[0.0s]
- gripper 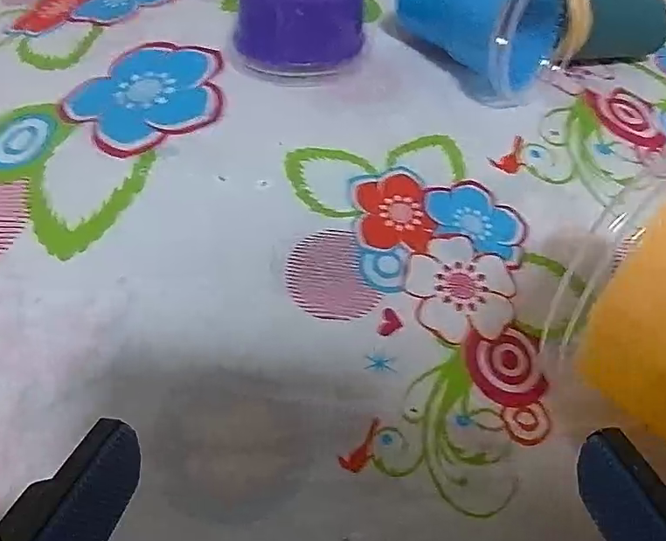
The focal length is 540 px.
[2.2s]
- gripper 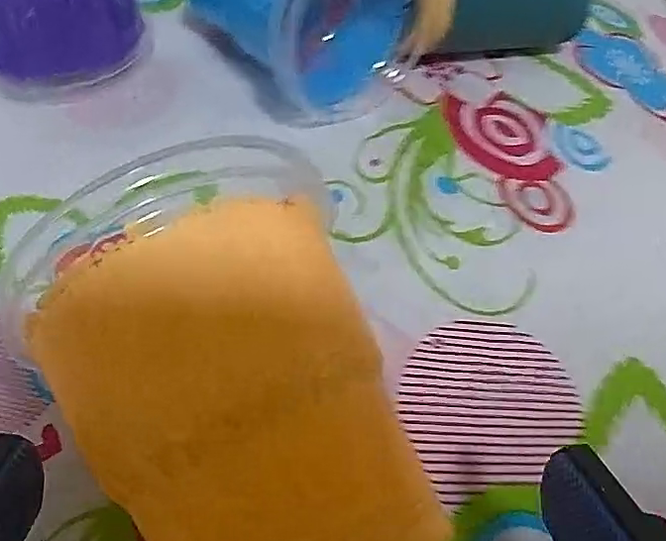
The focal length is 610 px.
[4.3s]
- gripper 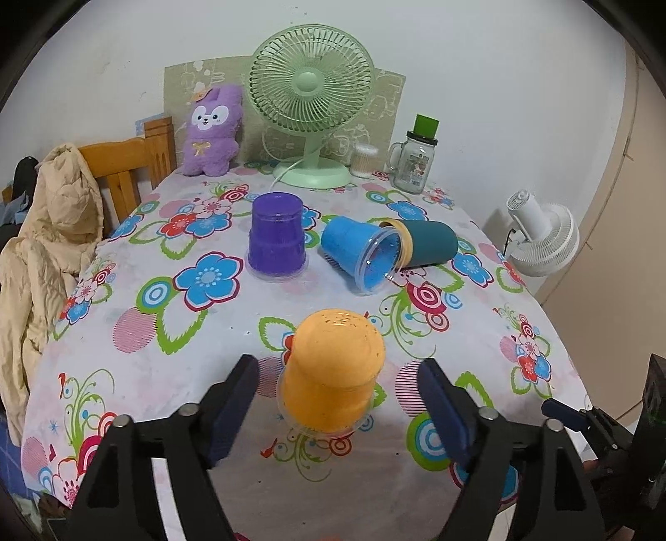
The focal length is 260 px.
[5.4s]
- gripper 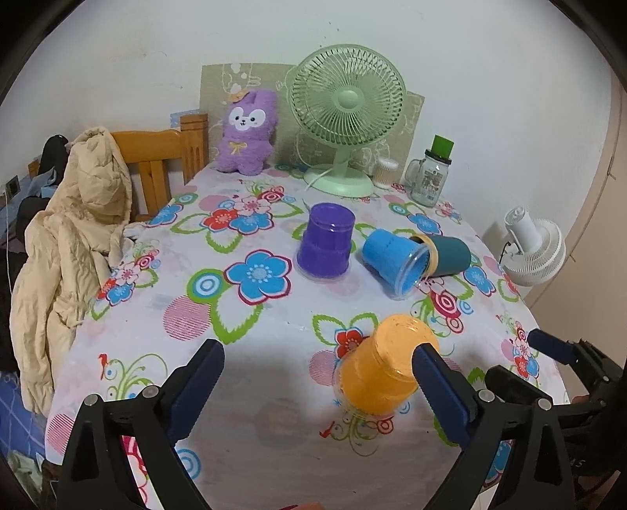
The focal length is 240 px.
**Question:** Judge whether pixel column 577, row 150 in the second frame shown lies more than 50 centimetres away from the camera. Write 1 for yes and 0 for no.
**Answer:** 0

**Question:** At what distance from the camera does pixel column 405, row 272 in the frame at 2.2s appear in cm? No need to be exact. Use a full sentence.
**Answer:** Looking through the camera, pixel column 405, row 272 in the frame at 2.2s is about 19 centimetres away.

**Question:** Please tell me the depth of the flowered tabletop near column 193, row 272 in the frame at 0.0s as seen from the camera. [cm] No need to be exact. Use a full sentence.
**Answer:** The flowered tabletop near column 193, row 272 in the frame at 0.0s appears at a camera distance of 18 centimetres.

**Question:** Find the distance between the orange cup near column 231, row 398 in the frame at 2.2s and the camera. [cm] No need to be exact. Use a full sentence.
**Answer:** The z-distance from the camera to the orange cup near column 231, row 398 in the frame at 2.2s is 10 centimetres.

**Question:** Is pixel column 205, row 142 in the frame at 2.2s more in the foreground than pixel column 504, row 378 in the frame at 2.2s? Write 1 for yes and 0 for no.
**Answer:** 0

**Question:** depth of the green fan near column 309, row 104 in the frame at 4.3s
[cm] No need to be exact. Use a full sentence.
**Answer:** The range from the camera to the green fan near column 309, row 104 in the frame at 4.3s is 33 centimetres.

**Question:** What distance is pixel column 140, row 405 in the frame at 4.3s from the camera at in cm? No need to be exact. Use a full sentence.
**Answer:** Pixel column 140, row 405 in the frame at 4.3s sits 15 centimetres from the camera.

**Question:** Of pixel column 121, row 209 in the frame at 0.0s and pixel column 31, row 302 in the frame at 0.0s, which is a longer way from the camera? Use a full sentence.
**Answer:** Of pixel column 121, row 209 in the frame at 0.0s and pixel column 31, row 302 in the frame at 0.0s, the one farther from the camera is pixel column 121, row 209 in the frame at 0.0s.

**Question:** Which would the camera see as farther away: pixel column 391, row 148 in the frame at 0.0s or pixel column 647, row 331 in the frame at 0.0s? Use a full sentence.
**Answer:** When pixel column 391, row 148 in the frame at 0.0s and pixel column 647, row 331 in the frame at 0.0s are compared by camera distance, the farther is pixel column 391, row 148 in the frame at 0.0s.

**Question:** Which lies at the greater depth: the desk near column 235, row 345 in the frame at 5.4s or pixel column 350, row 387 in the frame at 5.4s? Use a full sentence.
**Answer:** Depth comparison of the desk near column 235, row 345 in the frame at 5.4s and pixel column 350, row 387 in the frame at 5.4s: the farther is the desk near column 235, row 345 in the frame at 5.4s.

